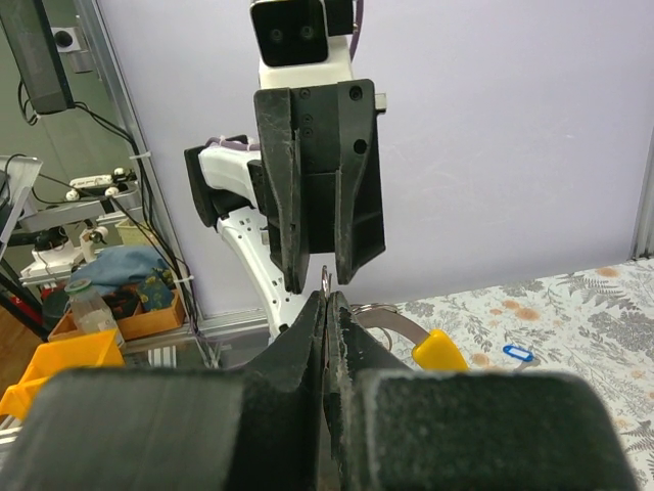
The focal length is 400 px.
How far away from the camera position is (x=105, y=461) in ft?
0.098

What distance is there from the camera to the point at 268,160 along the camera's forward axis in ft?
0.727

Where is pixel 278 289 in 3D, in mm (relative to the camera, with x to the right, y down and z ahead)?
(-72, 55, 556)

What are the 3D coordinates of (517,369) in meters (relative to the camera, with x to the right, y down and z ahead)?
(0.290, 0.185, 0.615)

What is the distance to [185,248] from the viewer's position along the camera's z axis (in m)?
0.823

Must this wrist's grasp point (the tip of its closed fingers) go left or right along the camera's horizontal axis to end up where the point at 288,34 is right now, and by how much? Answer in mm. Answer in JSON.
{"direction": "left", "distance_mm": 23}

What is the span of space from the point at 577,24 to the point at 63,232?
1453 mm

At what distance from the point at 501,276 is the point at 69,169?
2244 millimetres

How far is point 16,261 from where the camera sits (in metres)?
1.955

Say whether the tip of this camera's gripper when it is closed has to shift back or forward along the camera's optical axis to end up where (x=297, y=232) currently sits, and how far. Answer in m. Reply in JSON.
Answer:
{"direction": "forward", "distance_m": 0.044}

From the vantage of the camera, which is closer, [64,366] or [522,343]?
[522,343]

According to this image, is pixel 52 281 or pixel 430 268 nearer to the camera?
pixel 430 268

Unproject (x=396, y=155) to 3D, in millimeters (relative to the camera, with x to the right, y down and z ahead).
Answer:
(130, -185, 785)

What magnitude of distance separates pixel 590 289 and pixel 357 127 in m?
0.760

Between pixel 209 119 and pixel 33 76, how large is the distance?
25.9cm

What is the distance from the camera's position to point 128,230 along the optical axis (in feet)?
4.066

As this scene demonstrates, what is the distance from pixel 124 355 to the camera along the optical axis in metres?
0.810

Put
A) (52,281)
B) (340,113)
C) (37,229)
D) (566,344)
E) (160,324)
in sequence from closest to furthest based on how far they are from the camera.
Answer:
1. (340,113)
2. (566,344)
3. (37,229)
4. (160,324)
5. (52,281)

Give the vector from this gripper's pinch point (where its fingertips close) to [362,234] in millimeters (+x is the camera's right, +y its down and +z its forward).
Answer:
(20, -28, 91)

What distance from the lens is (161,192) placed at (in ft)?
2.520

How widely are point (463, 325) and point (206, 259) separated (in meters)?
0.528

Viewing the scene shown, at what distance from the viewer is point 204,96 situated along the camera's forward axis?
2.307 ft

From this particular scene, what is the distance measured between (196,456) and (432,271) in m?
0.897

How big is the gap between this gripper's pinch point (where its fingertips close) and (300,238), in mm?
56

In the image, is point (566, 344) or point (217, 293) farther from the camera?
point (217, 293)

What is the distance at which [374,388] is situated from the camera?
0.034 metres

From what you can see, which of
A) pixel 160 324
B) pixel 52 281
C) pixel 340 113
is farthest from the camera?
pixel 52 281
